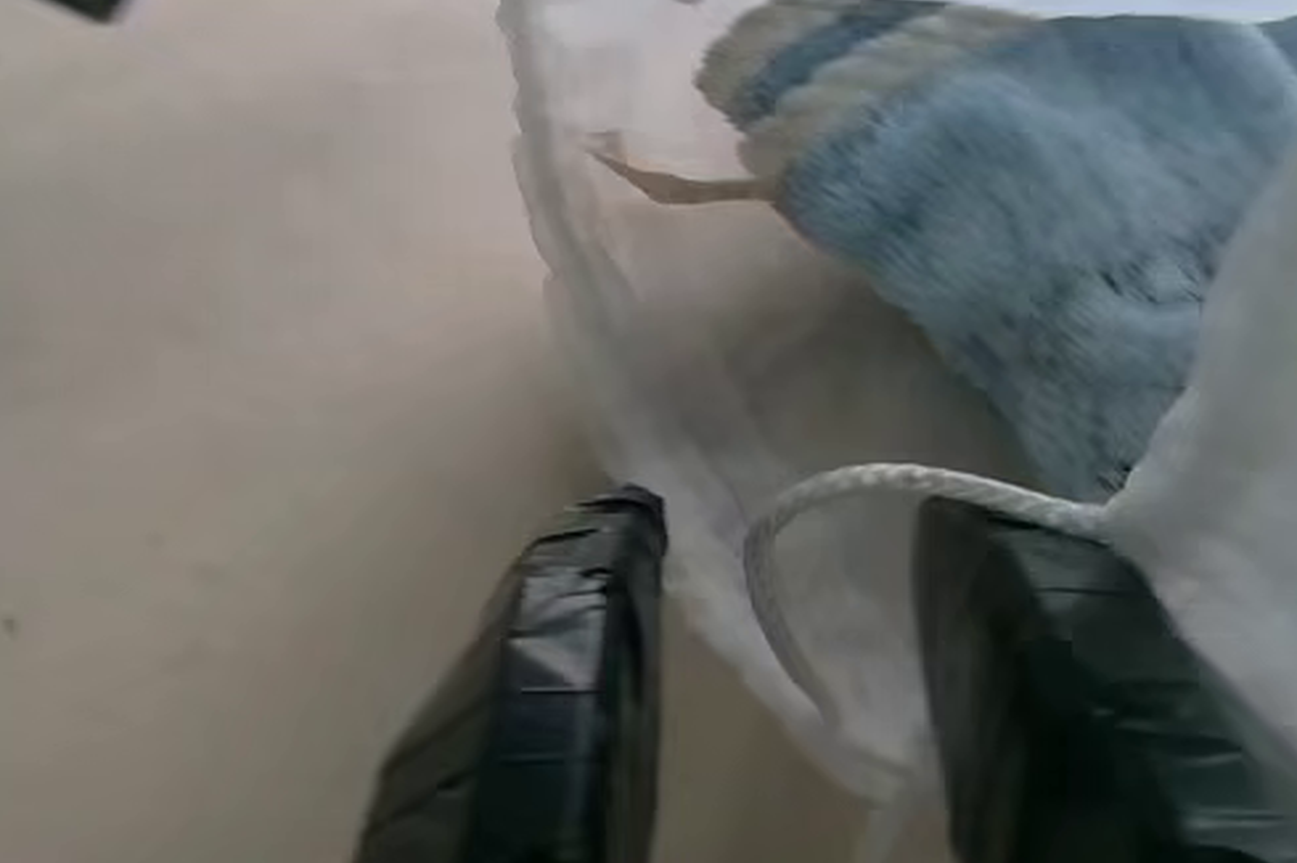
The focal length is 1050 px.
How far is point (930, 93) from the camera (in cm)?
11.8
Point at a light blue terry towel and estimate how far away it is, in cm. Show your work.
Location: (1041, 183)
Endpoints: (1006, 416), (1020, 20)
Apparent size = √((1020 - 1006)² + (416 - 20)²) = 396 px
Real size ≈ 4.6 cm
Depth = focal length · real size / apparent size = 1050 · 4.6 / 396 = 12.2 cm
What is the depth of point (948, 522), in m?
0.08
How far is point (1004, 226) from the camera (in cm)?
11.3
